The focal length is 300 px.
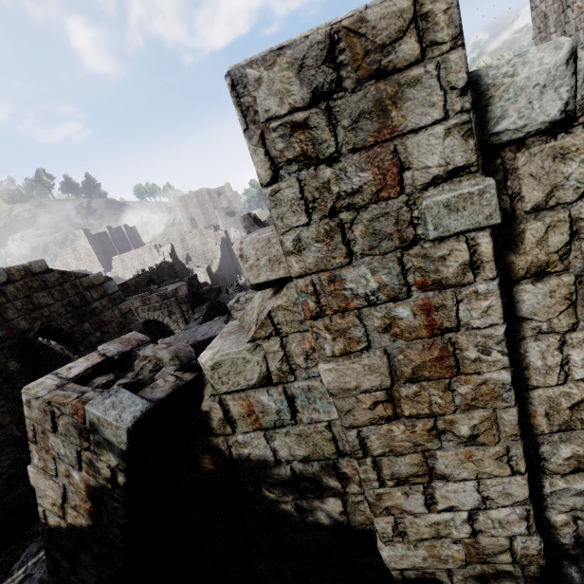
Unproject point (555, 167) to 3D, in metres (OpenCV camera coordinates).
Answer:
(1.73, -0.82, 1.96)

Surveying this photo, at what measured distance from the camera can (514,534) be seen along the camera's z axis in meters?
2.56

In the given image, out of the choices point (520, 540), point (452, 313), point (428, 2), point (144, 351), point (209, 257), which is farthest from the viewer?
point (209, 257)

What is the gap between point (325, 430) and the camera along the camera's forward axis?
116 inches

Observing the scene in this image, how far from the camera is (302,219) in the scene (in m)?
1.99

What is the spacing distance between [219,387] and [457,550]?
256cm

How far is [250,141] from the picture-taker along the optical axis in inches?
74.2

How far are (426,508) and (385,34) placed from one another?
346cm

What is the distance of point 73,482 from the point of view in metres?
3.16

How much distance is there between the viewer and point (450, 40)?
1566 millimetres

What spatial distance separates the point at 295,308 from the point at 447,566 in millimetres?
2727

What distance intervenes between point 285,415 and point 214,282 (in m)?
32.6

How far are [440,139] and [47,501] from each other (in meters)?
5.17

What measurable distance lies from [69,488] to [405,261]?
4008mm

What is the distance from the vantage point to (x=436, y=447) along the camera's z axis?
2.41m

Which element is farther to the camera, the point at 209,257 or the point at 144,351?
the point at 209,257

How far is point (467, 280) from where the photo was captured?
1949 millimetres

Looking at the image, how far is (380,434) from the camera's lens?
2.45 meters

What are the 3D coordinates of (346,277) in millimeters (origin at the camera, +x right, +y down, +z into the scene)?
(375, -102, 2070)

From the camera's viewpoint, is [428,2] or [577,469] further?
[577,469]

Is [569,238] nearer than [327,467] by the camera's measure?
Yes

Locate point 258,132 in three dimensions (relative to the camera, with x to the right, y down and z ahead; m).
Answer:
(-0.21, -0.99, 1.86)

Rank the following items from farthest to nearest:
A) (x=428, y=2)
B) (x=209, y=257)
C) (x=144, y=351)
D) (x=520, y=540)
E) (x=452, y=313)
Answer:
(x=209, y=257) → (x=144, y=351) → (x=520, y=540) → (x=452, y=313) → (x=428, y=2)
